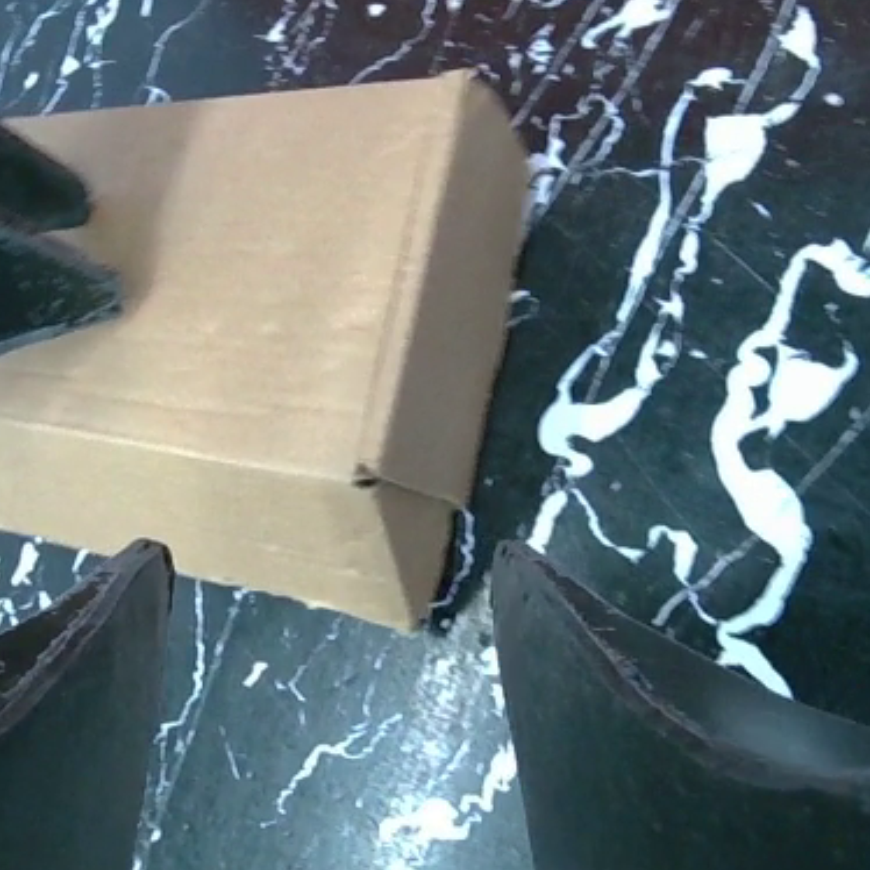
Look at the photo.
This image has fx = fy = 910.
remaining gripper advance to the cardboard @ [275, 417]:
53 mm
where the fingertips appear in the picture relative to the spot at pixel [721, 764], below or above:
above
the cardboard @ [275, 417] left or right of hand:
left
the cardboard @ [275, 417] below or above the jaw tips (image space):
above
